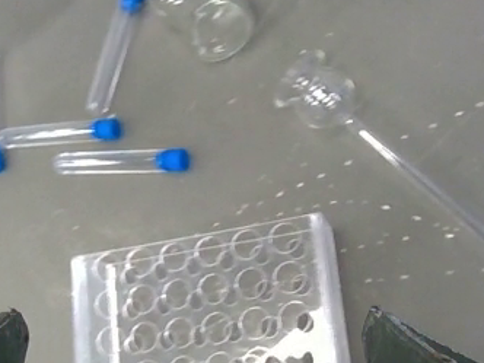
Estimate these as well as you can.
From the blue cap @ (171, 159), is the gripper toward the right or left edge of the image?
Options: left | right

right

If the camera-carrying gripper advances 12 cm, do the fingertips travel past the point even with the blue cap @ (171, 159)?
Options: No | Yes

No

